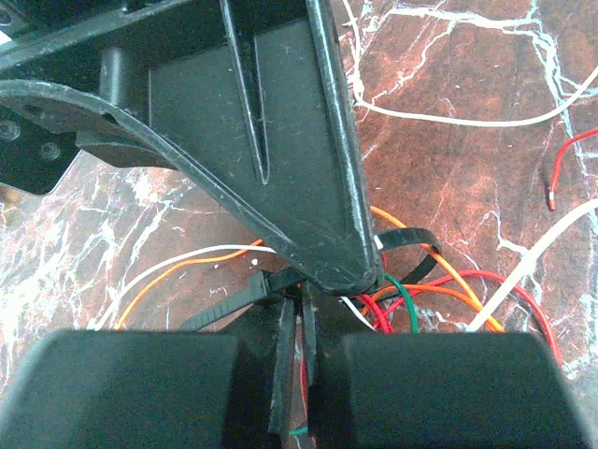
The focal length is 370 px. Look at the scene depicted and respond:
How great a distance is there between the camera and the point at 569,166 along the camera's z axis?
0.139 m

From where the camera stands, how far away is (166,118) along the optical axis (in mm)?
105

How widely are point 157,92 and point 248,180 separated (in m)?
0.043

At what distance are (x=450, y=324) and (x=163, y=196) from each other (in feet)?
0.626

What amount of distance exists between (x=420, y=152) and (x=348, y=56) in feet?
0.284

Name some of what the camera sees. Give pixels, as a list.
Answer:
- zip tie (237, 296)

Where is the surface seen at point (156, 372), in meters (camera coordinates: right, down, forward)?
(-0.013, 0.013, 0.032)

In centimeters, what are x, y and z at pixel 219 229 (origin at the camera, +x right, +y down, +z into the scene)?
(-4.6, 0.2, 20.8)

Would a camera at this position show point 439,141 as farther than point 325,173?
Yes

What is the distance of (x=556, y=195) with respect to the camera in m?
0.137

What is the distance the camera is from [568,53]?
157mm

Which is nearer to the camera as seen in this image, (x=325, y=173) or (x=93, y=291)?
(x=325, y=173)

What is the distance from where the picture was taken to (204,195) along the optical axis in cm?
22.6

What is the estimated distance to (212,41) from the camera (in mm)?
103

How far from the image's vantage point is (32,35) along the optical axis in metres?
0.108

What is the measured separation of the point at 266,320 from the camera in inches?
3.47

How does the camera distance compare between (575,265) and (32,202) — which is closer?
(575,265)

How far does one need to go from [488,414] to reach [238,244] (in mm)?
175
